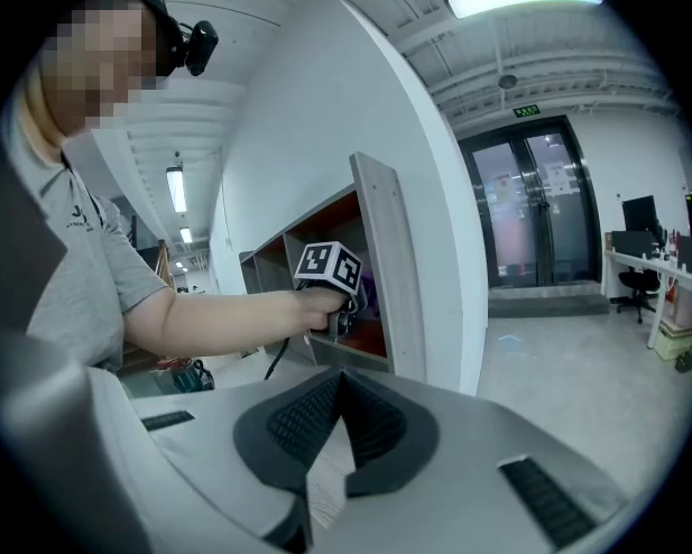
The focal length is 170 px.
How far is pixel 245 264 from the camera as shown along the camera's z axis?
32.59 inches

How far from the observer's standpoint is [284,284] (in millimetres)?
679

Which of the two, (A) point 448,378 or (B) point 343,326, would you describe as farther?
(A) point 448,378

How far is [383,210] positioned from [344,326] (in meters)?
0.196

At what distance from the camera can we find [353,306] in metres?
0.268

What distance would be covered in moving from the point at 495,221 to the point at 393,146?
104.95 inches

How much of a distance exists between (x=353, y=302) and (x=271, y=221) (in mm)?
665

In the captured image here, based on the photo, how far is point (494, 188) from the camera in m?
1.789

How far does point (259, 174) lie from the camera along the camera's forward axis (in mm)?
763

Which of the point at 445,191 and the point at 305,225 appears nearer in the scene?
the point at 445,191

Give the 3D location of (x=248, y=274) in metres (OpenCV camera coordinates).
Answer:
(-0.524, -0.015, 0.838)

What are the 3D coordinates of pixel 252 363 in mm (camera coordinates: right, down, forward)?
(-494, 460, 775)

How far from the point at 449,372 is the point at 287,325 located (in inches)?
13.67

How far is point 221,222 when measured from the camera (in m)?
1.805

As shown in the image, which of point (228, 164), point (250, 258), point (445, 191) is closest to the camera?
point (445, 191)

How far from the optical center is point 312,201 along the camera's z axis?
500 millimetres

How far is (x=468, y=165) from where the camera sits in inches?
76.02
